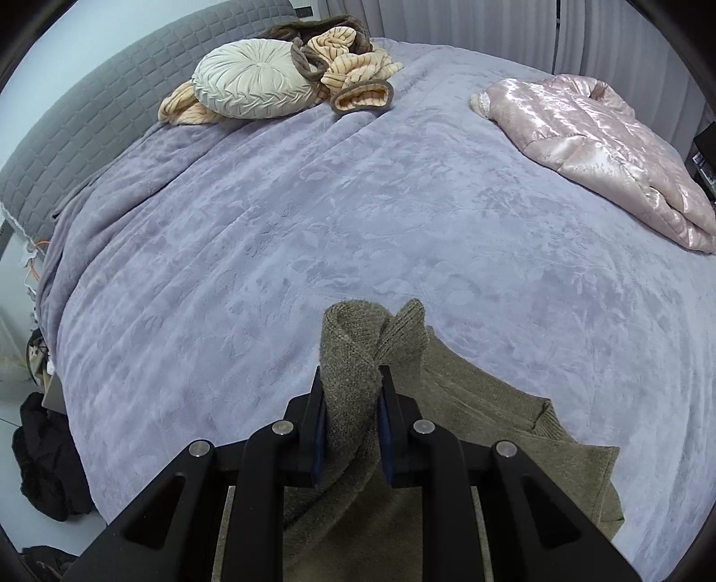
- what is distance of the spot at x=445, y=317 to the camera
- 24.8 cm
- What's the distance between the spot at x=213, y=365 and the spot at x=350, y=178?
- 30.3 cm
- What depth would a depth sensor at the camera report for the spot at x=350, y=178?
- 36.3 cm
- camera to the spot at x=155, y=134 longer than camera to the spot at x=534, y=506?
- yes
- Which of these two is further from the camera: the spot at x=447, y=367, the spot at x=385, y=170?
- the spot at x=385, y=170
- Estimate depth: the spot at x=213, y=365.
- 27.0 cm
